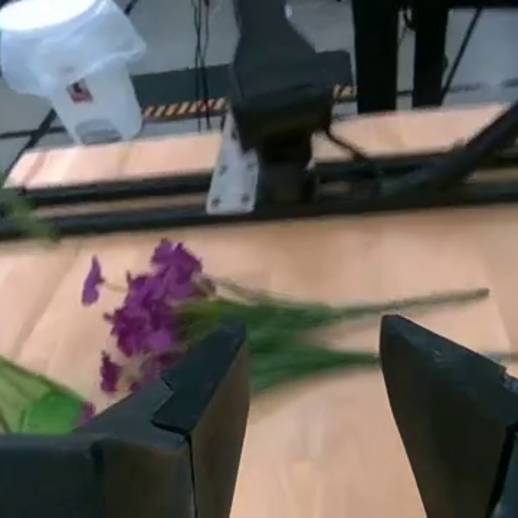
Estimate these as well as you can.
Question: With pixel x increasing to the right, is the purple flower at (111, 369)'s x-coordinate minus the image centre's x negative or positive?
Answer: Negative

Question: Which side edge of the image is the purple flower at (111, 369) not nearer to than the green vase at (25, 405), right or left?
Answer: Left

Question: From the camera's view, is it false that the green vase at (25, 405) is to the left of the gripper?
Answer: No

